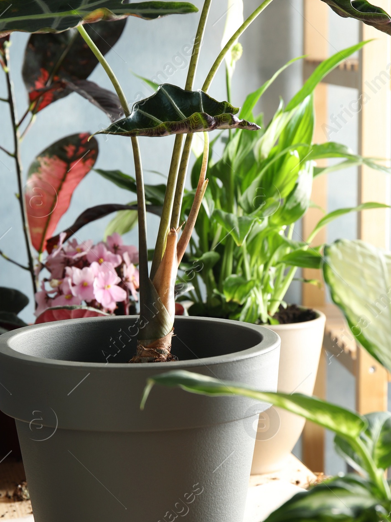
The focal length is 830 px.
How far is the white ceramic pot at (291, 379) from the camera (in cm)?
99.0
